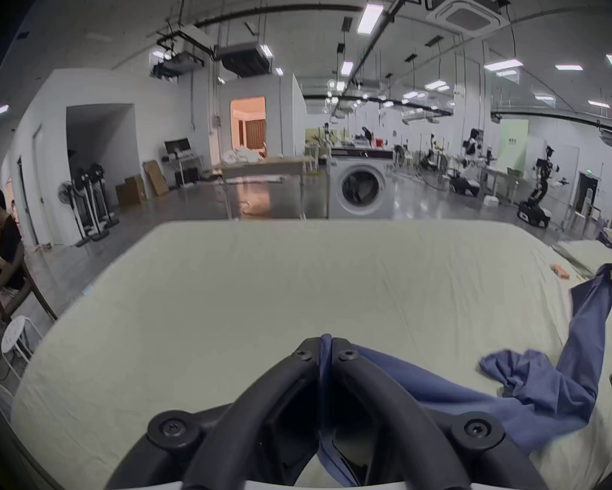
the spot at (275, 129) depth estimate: 5.84 metres
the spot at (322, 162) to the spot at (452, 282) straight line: 7.06 metres
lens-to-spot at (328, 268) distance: 0.59 metres
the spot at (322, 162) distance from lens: 6.92 metres
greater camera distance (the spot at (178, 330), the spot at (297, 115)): The spot at (297, 115)
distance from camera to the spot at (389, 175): 1.79 metres
